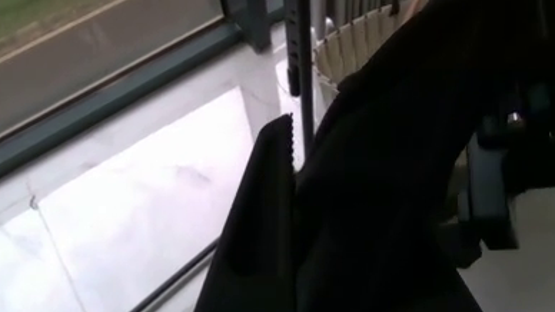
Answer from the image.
1. Give the depth of point [35, 93] relative to the camera.
Roughly 1.37 m from the viewpoint.
2. Work out how far point [213, 60] is from point [6, 19].
Roughly 0.62 m in a straight line.
3. What's the depth to point [19, 286]?
Roughly 1.20 m.
